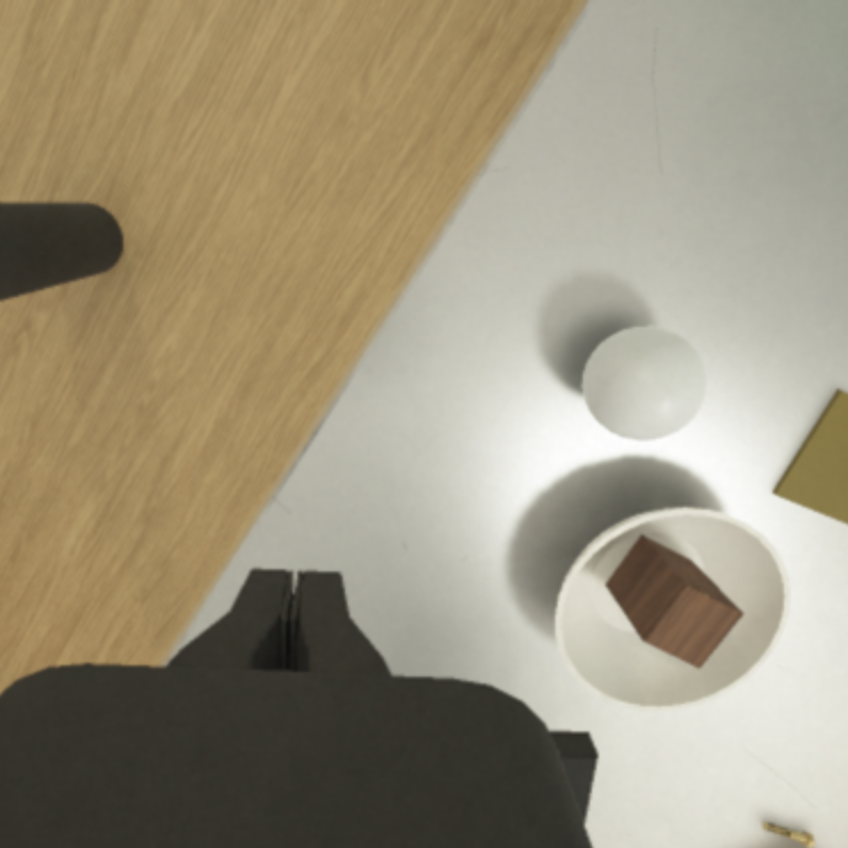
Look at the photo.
[INFO] end effector approach offset of the bolt at (789, 833): 7.6 inches.
[INFO] the block at (673, 602) lateral side relative to the gripper: Right.
[INFO] the ball at (645, 385) left-right offset from the gripper axis: Right: 5.4 inches.
